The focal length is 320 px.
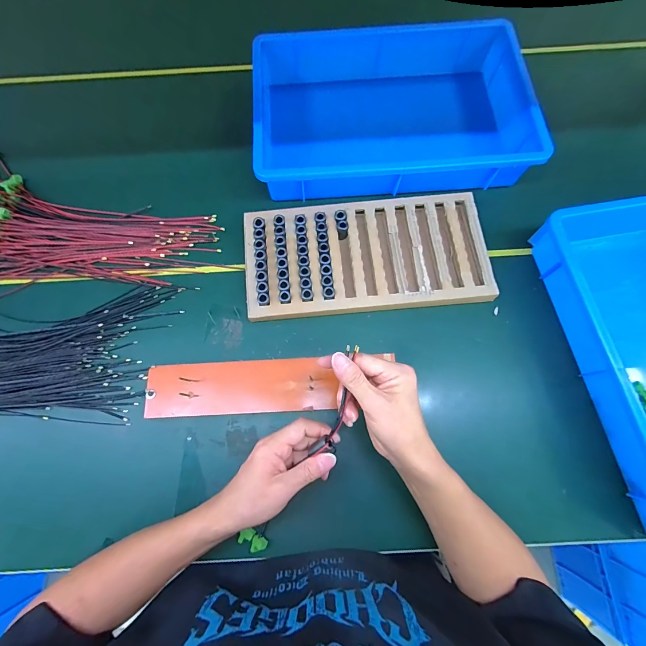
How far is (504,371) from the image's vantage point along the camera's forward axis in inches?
17.99

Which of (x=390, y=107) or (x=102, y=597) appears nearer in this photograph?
(x=102, y=597)

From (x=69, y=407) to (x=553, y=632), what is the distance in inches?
23.52

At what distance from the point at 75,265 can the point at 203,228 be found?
0.20 m

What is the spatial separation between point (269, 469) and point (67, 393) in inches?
12.43

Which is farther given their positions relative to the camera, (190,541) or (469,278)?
(469,278)

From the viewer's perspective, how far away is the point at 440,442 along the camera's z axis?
1.435 feet

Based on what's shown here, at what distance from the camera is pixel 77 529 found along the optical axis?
1.408 ft

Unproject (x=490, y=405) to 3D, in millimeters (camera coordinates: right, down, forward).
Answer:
(229, 113, 447)

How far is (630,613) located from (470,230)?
37.15 inches

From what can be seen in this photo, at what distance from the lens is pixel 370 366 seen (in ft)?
1.10

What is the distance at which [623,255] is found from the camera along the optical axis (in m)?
0.49

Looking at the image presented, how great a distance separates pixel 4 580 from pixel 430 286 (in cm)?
120.2

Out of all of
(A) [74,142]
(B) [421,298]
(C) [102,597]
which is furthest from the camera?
(A) [74,142]

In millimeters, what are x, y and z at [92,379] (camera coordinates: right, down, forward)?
(-321, 79, 440)

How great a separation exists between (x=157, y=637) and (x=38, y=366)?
369 mm

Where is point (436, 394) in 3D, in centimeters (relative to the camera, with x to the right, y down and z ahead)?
(15.9, 10.1, 45.6)

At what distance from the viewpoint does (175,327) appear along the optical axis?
1.554 feet

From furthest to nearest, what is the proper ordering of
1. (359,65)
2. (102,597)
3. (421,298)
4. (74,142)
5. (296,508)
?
(74,142) → (359,65) → (421,298) → (296,508) → (102,597)

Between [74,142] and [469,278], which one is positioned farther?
[74,142]

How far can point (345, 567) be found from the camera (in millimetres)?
348

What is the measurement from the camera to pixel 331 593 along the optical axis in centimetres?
30.3

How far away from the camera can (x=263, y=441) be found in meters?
0.35
